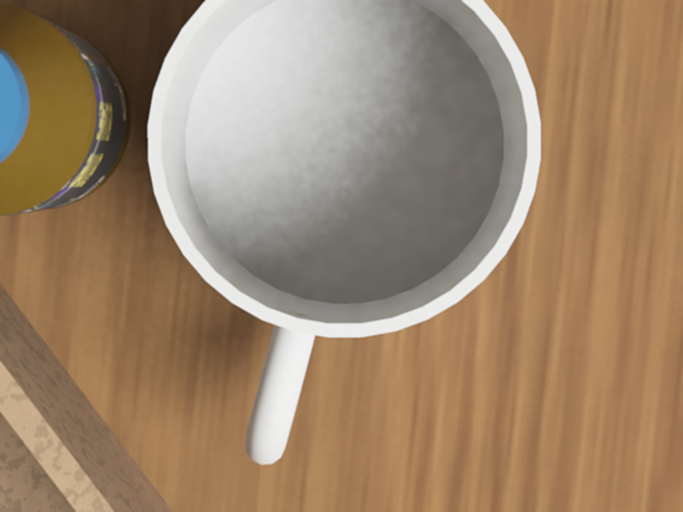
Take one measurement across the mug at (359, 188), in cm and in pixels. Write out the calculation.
True size ≈ 8.7 cm
Opposite edges: (182, 251), (540, 125)
Size in pixels = √((540 - 182)² + (251 - 125)²) = 380 px
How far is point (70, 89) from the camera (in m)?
0.514
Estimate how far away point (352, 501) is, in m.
0.627
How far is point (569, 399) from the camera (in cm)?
62.6
